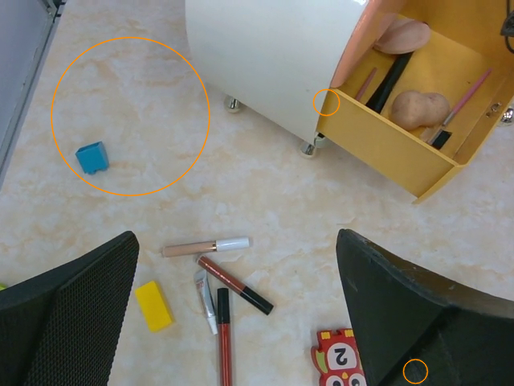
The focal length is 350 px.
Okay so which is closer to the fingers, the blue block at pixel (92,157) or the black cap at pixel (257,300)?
Closer one's the black cap.
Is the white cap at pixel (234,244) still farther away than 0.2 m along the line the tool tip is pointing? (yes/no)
No.
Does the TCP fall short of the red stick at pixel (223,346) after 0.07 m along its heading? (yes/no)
No.
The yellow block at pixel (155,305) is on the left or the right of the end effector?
I'm going with left.
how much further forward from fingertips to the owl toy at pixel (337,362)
Around 0.014 m forward.
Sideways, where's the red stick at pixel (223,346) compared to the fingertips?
It comes to 0.014 m to the left.
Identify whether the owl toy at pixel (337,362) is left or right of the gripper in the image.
It's right for the owl toy at pixel (337,362).
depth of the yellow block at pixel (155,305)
Maybe 0.375 m.
